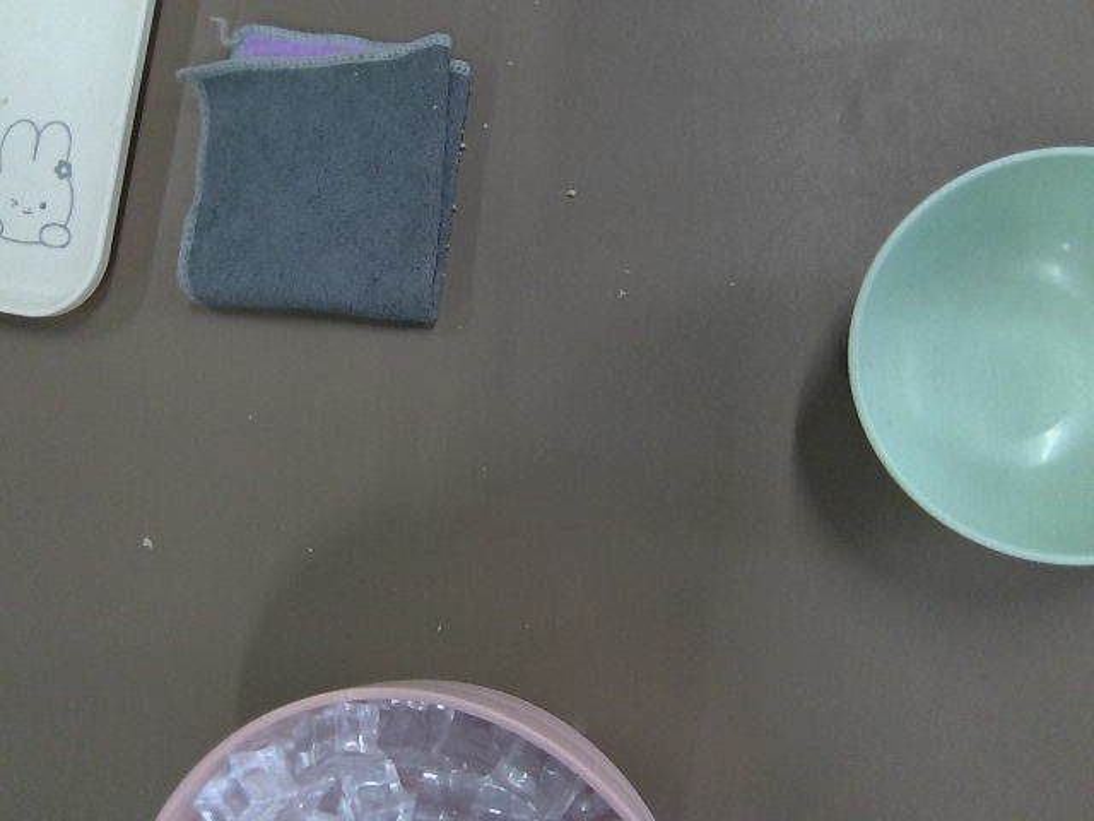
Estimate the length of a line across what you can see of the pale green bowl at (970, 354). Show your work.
Physical span ≈ 12.1 cm
Opposite edges: (971, 171), (971, 537)
Apparent span = 537 - 171 = 366 px
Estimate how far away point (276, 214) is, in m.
0.363
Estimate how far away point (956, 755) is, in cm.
30.5
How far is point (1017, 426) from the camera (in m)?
0.302
